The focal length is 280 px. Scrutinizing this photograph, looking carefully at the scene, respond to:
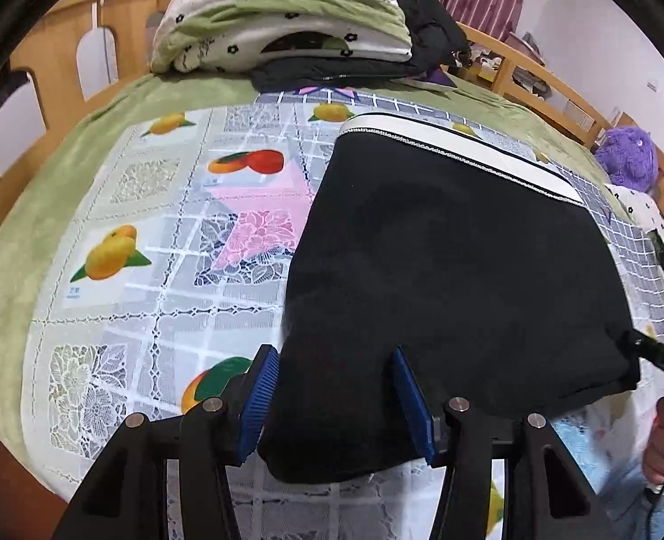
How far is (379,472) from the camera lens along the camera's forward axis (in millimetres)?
125

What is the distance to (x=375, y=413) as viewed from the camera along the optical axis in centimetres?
10.8

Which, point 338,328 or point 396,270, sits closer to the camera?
point 338,328

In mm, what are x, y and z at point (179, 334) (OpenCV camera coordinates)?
(-99, 41, 156)

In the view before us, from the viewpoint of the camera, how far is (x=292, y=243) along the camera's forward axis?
214 millimetres

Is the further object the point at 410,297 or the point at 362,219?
the point at 362,219

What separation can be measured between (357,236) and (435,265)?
2.05 inches

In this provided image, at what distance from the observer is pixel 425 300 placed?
0.483 feet

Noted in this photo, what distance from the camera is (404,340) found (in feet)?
0.43

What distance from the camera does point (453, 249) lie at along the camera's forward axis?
0.560 ft

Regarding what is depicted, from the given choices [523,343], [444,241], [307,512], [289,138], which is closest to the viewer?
[307,512]

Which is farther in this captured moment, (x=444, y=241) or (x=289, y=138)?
(x=289, y=138)

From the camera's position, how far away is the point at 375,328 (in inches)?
5.27

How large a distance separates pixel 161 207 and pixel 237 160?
0.324 ft

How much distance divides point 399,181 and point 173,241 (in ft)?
0.61

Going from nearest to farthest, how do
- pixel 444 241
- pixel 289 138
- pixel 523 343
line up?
1. pixel 523 343
2. pixel 444 241
3. pixel 289 138

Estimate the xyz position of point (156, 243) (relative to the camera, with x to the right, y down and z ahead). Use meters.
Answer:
(-0.148, -0.024, 0.198)

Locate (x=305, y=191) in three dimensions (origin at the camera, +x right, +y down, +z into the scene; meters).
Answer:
(-0.025, -0.075, 0.256)

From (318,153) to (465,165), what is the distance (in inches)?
6.47

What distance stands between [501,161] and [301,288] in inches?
9.51

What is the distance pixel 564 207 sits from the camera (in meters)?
0.22

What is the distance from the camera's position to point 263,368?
0.10 metres

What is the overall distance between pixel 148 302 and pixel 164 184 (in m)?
0.14
